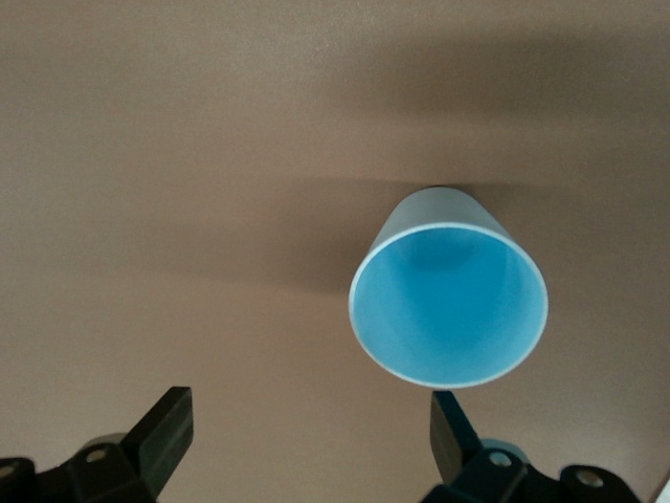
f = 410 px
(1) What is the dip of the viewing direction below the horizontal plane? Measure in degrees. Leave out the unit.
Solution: 63
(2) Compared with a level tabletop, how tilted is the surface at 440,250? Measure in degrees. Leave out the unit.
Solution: 2
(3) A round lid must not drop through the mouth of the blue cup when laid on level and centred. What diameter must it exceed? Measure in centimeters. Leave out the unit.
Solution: 7
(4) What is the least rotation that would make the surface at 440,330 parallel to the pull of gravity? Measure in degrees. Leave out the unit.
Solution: 9
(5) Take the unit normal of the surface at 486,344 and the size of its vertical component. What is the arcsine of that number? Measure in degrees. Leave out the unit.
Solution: 7
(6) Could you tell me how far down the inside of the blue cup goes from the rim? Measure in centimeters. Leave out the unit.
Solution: 8
